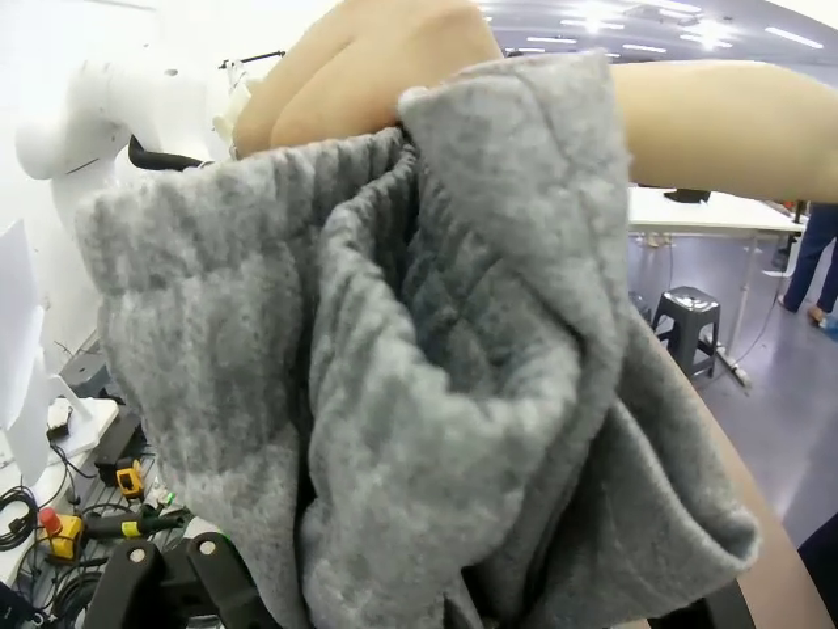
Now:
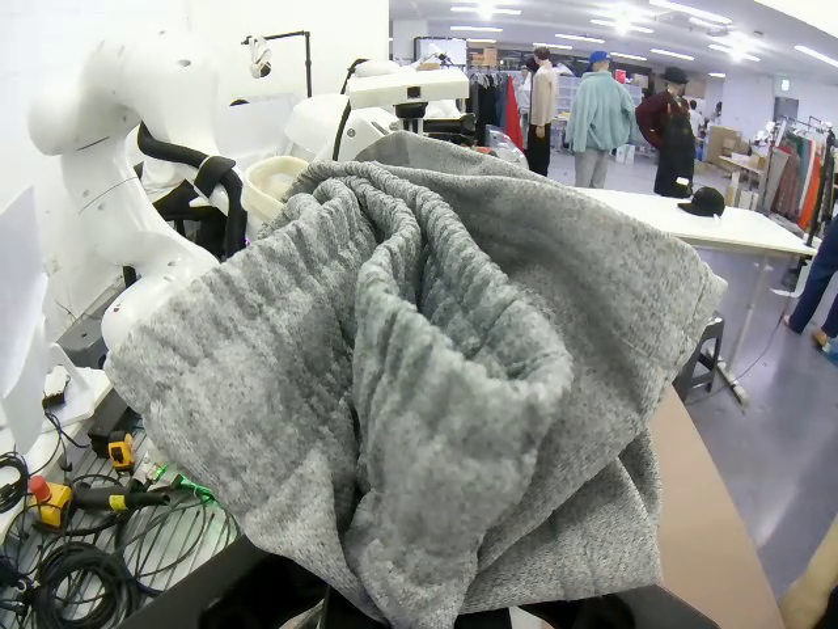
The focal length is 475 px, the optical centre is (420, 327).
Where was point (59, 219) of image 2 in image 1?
[49, 256]
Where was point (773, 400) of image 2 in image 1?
[775, 379]
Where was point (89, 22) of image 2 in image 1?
[66, 57]
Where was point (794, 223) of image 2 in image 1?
[779, 204]
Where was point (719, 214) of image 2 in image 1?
[705, 199]
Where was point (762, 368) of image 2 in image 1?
[761, 350]
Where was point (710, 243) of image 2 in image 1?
[698, 228]
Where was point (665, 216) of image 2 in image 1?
[652, 206]
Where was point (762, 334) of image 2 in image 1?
[758, 316]
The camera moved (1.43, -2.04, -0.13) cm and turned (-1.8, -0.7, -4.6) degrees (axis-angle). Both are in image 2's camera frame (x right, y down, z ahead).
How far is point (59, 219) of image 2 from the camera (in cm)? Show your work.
In image 1: (49, 256)
Lens distortion: too large to triangulate
Depth ~ 227.3 cm
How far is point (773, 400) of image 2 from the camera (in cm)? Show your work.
In image 1: (775, 379)
Lens distortion: too large to triangulate
Depth ~ 203.0 cm
